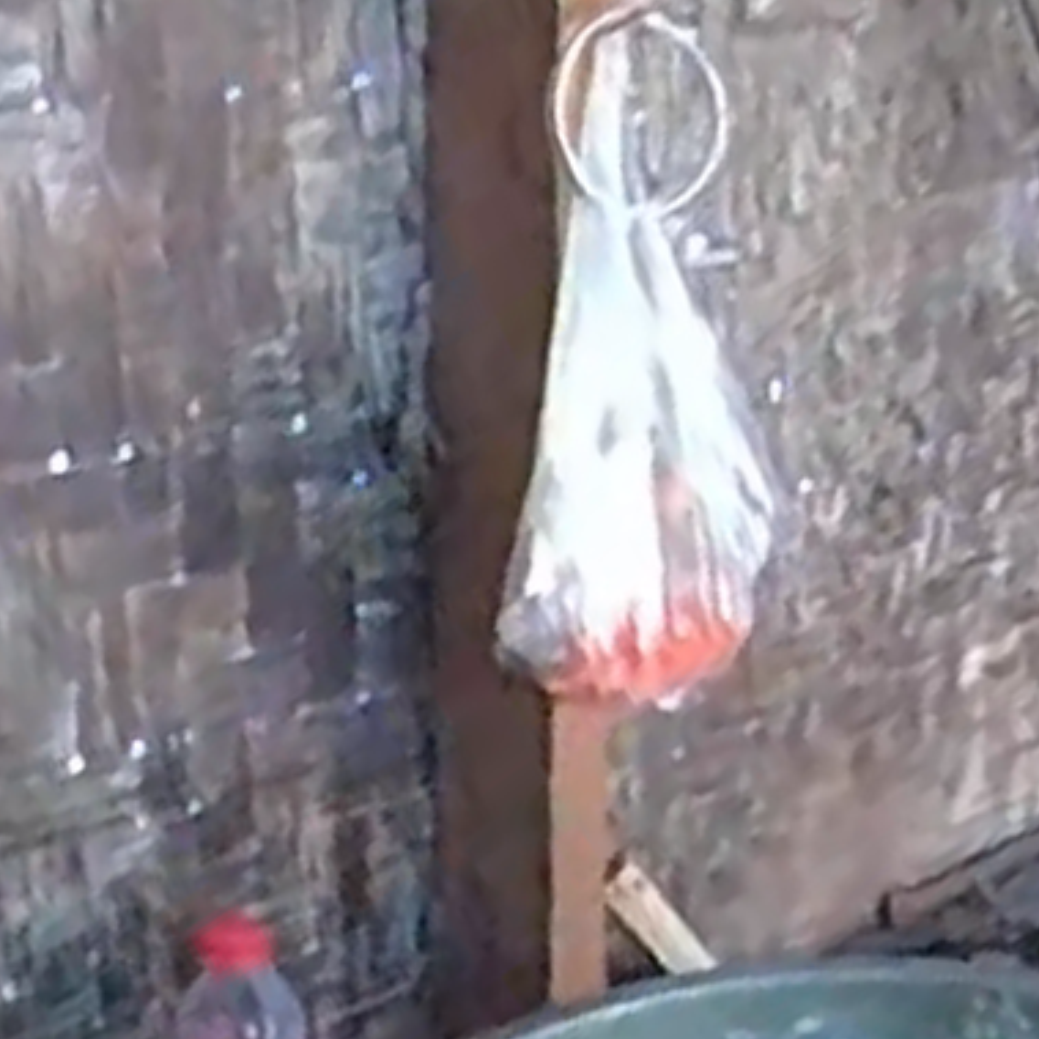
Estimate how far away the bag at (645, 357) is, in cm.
102.9
